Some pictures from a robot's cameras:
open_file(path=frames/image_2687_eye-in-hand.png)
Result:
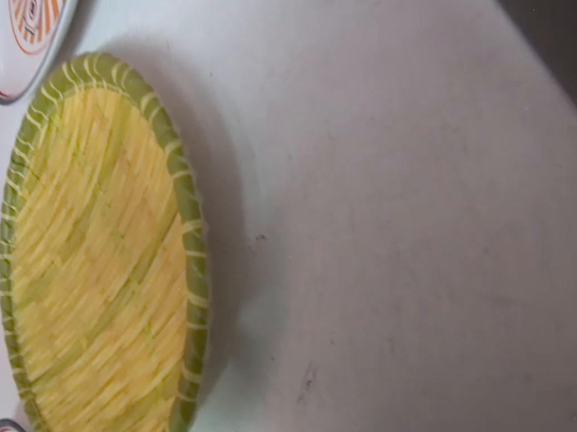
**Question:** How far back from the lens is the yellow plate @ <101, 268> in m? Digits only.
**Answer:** 0.162

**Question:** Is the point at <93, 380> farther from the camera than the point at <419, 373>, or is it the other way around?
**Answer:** point at <93, 380>

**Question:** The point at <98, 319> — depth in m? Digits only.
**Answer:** 0.163

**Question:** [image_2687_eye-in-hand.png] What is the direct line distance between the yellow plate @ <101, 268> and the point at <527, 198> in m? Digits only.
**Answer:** 0.155

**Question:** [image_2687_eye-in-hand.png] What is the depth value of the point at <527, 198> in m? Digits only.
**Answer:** 0.089

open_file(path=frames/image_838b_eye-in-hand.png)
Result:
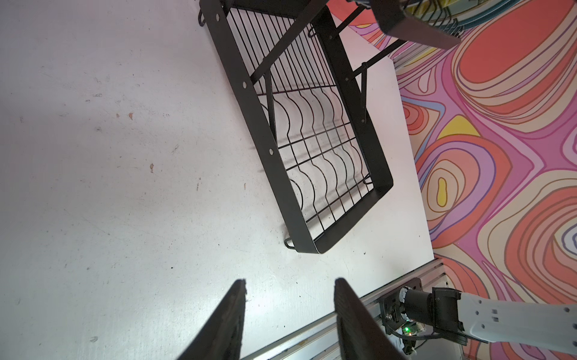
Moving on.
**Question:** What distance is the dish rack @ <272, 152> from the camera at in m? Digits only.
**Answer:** 0.285

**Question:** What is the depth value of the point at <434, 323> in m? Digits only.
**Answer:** 0.402

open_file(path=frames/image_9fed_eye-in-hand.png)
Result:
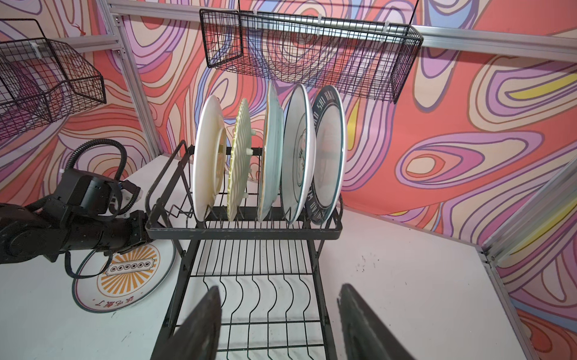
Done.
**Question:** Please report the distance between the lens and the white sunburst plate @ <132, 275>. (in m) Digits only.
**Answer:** 0.446

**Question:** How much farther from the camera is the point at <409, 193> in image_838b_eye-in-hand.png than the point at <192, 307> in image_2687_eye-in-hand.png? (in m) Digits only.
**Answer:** 0.540

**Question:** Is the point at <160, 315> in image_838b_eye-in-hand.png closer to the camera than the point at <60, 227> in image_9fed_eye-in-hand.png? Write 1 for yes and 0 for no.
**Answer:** 1

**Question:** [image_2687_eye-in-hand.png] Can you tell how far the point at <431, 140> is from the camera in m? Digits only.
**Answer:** 0.099

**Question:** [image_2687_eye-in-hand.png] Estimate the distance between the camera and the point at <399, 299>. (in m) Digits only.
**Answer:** 0.100

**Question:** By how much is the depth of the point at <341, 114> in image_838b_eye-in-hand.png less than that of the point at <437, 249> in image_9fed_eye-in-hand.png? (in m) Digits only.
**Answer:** 0.102

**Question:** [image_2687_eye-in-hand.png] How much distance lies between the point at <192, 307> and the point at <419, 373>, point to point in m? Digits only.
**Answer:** 0.061

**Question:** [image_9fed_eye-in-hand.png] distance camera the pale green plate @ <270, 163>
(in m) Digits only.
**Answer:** 0.231

